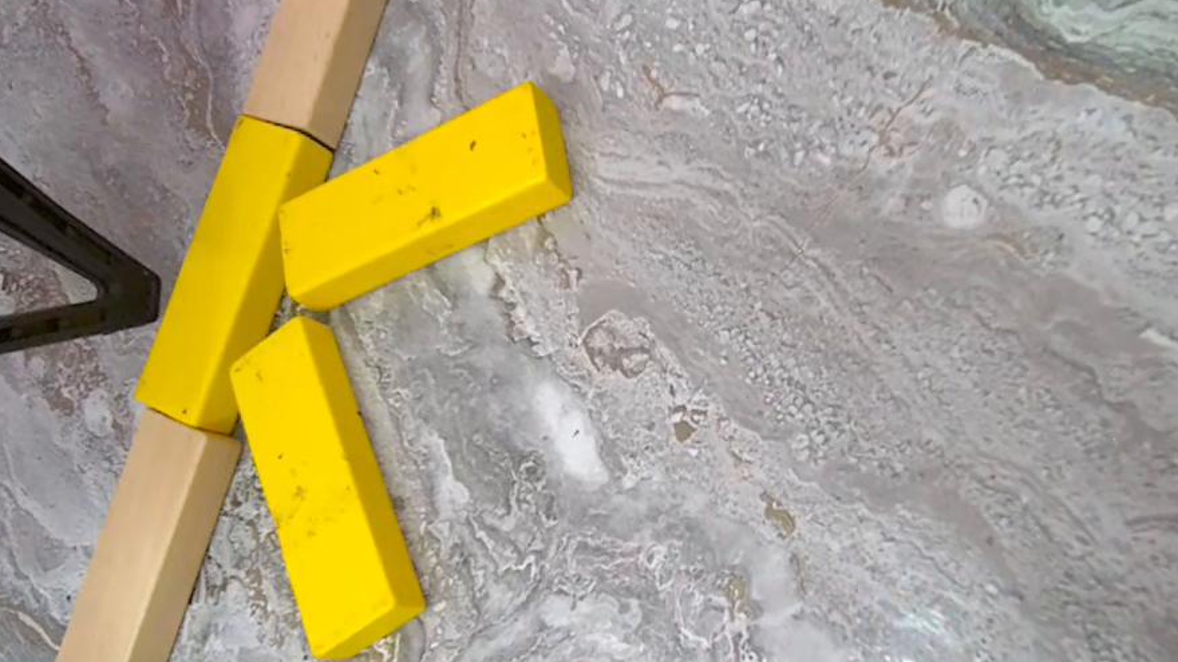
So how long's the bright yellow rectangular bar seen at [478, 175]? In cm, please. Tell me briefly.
Along its longest axis, the bright yellow rectangular bar seen at [478, 175] measures 9.3 centimetres.
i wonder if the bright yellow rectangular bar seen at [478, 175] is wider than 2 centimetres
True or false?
True.
